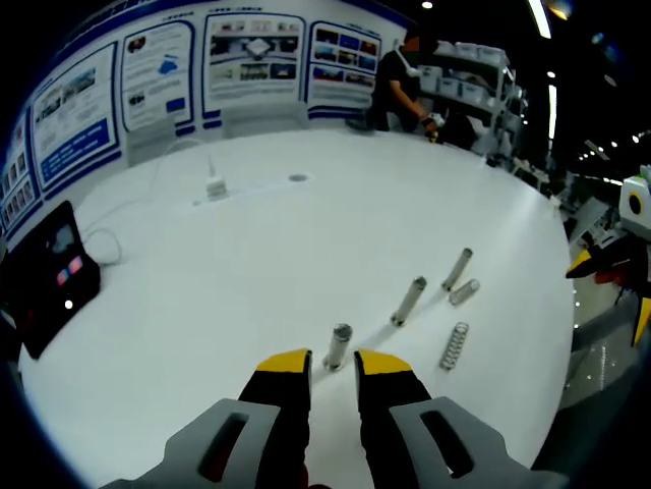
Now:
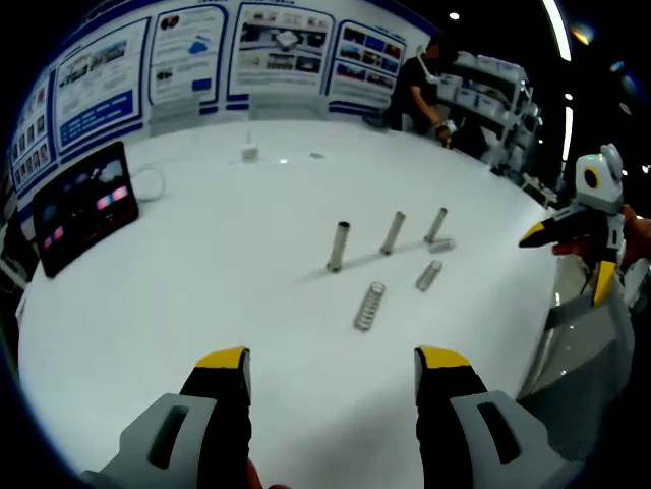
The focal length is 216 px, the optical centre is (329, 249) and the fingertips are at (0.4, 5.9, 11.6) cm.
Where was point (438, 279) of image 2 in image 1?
[466, 342]
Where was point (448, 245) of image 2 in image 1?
[470, 288]
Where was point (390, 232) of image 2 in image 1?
[404, 302]
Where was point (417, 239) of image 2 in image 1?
[433, 291]
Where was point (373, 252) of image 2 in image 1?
[382, 324]
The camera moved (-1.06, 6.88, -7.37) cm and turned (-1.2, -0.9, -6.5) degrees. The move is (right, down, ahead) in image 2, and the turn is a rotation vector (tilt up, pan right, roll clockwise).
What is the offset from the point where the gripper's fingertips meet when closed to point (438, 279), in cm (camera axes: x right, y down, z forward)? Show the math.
Same point in image 1: (466, 342)
Lens distortion: too large to triangulate
Depth ≈ 24.5 cm
Right of the camera ≈ 13.8 cm
Down from the camera ≈ 3.8 cm
From the fingertips = (right, down, depth) − fingertips = (13.8, 3.8, 24.5) − (0.4, 5.9, 11.6) = (13.4, -2.1, 12.9) cm
Between the fingers? no
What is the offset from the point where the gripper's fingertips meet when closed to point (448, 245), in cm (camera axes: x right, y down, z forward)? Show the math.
Same point in image 1: (470, 288)
Lens distortion: too large to triangulate
Depth ≈ 29.5 cm
Right of the camera ≈ 18.2 cm
Down from the camera ≈ -0.7 cm
From the fingertips = (right, down, depth) − fingertips = (18.2, -0.7, 29.5) − (0.4, 5.9, 11.6) = (17.8, -6.6, 17.9) cm
Between the fingers? no
